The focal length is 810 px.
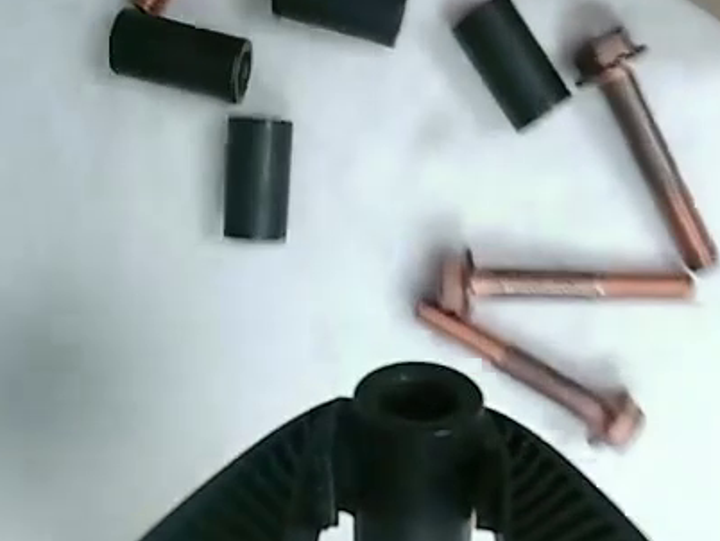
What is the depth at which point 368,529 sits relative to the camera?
0.134m

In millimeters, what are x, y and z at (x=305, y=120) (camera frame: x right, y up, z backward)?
(-15, 41, -230)

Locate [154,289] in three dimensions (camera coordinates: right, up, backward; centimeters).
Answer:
(-5.9, -0.6, -24.3)

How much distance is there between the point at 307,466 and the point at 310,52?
13.8 centimetres

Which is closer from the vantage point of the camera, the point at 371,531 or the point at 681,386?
the point at 371,531

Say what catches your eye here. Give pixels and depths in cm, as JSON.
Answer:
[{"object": "upright black sleeve", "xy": [416, 495], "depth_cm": 12.6}]

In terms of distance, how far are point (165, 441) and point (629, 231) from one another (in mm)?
154

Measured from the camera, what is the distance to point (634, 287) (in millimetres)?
223

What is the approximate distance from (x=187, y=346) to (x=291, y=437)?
0.123 m

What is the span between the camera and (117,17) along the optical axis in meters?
0.216

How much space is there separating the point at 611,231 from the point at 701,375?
0.053 meters

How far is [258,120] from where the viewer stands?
0.217m

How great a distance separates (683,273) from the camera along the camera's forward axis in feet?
0.740

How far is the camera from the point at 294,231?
23.7 cm

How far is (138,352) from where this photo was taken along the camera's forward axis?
0.813ft

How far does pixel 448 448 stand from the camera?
12.3cm

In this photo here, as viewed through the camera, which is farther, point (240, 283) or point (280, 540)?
point (240, 283)

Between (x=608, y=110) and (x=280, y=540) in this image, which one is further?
(x=608, y=110)
